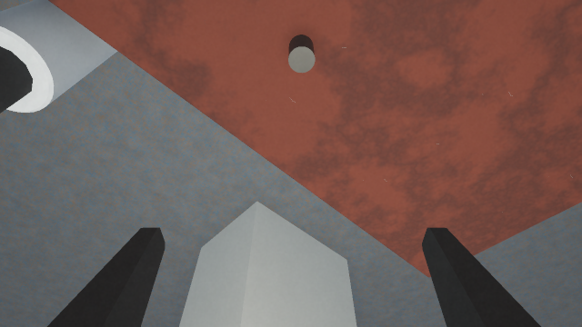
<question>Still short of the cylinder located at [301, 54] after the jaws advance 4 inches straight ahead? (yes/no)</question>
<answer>yes</answer>
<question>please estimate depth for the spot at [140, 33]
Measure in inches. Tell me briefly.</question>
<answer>In this image, the depth of the spot at [140, 33] is roughly 12.4 inches.</answer>
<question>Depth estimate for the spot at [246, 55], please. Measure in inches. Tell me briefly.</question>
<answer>The camera is separated from the spot at [246, 55] by 12.9 inches.</answer>
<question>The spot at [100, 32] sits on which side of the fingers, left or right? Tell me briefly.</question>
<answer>Relative to my fingers, the spot at [100, 32] is on my left.</answer>
